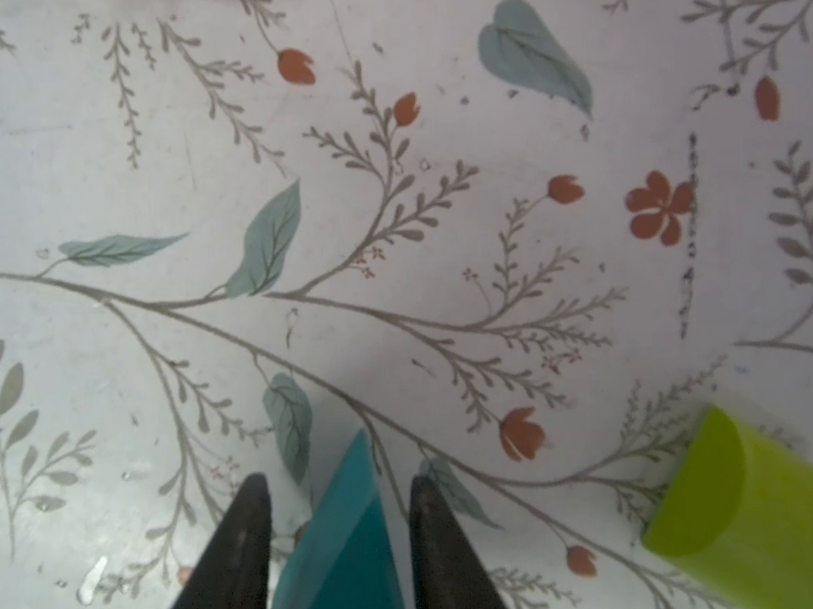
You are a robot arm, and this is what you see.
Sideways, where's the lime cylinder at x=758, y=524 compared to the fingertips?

right by 0.085 m

